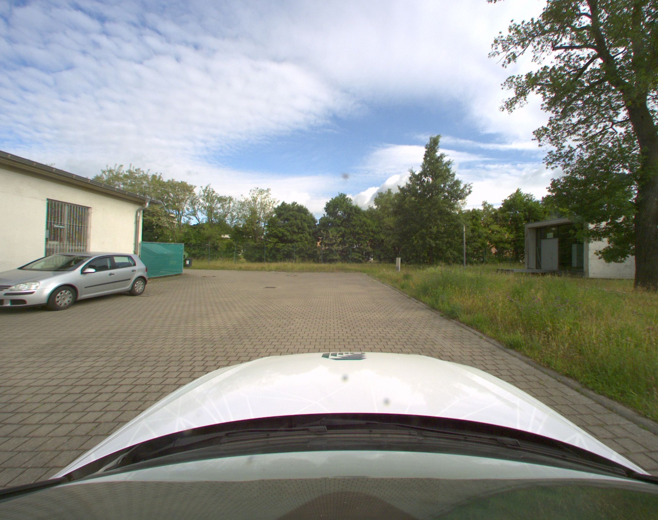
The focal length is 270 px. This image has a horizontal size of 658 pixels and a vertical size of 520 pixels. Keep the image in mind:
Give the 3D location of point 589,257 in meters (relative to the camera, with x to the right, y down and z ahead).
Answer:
(17.93, -0.14, 17.58)

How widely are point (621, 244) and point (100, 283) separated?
61.7 ft

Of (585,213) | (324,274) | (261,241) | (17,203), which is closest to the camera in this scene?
(17,203)

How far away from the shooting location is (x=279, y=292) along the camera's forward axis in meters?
11.2

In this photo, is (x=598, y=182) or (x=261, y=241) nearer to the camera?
(x=598, y=182)

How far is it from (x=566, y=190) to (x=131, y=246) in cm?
1995

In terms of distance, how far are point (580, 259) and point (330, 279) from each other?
20286mm

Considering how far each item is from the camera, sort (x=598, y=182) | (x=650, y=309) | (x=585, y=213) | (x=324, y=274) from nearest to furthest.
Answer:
(x=650, y=309) → (x=598, y=182) → (x=585, y=213) → (x=324, y=274)

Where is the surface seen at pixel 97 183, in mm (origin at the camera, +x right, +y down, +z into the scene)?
(-8928, -2937, 10605)

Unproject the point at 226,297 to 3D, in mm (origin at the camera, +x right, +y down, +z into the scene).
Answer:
(-3676, 1313, 9814)

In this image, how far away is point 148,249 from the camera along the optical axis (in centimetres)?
1417

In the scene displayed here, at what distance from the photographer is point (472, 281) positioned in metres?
7.34

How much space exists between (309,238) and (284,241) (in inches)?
163

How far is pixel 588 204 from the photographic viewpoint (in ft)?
35.0

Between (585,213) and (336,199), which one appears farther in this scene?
(336,199)

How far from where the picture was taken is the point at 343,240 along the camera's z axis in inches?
1601

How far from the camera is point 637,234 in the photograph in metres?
9.63

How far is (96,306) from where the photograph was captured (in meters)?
7.75

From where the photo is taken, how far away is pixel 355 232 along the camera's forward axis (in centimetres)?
3962

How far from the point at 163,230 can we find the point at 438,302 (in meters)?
41.5

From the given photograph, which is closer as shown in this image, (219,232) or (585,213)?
(585,213)

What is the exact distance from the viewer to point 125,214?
12.8 m

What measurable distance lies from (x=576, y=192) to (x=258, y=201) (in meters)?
39.7
